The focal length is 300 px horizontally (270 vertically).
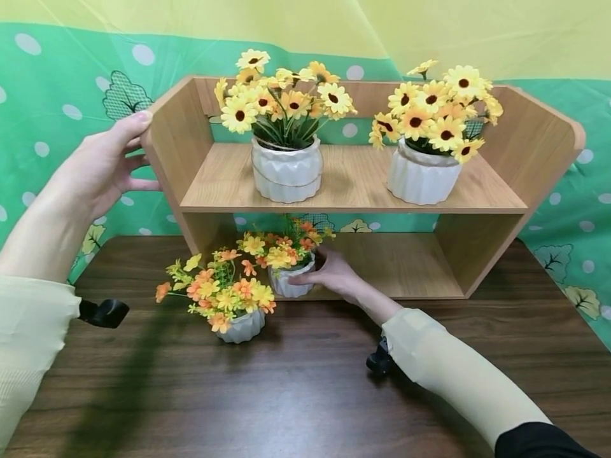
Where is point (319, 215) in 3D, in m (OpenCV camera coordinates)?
(0.034, -0.034, 0.688)

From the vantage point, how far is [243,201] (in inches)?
16.03

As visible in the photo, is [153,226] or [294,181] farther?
[153,226]

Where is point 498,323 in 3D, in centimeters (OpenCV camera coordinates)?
(35.9, 19.5, 53.0)

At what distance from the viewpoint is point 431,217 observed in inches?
27.33

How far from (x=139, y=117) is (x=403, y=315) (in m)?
0.421

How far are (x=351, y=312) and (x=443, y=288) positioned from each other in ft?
0.647

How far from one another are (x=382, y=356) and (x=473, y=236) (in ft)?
0.979

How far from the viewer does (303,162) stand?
362mm

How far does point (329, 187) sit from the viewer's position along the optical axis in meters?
0.434

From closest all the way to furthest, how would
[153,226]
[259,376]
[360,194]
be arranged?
1. [360,194]
2. [259,376]
3. [153,226]

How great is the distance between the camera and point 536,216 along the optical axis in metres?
0.605

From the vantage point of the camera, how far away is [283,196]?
1.290 feet

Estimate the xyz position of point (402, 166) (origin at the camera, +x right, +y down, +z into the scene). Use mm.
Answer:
(125, -91, 376)

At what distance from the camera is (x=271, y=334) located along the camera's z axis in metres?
0.532

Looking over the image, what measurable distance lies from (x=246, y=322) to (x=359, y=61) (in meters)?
0.474

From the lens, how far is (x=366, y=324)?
53.6 cm

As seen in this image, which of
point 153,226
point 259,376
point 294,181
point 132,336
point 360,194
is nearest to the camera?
point 294,181

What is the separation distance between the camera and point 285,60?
1.411ft

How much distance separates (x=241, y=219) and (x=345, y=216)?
0.240m

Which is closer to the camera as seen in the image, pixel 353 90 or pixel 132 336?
pixel 353 90

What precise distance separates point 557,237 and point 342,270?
1.645 ft

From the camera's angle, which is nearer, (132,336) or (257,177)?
(257,177)
